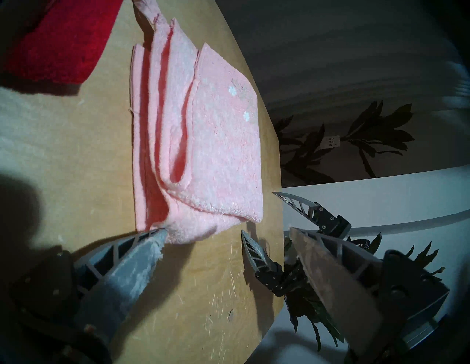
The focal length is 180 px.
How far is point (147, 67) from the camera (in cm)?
12.8
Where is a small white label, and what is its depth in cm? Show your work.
Location: (330, 142)
Endpoints: (320, 143), (339, 141)
Apparent span = √((339 - 320)² + (143 - 141)²) = 19 px
True span ≈ 12.4 cm
Distance = focal length × true span / apparent span = 180 × 12.4 / 19 = 117.5 cm
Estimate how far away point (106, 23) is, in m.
0.062
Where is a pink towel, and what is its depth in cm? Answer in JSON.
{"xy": [196, 162], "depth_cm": 13.7}
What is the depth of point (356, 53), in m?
0.784
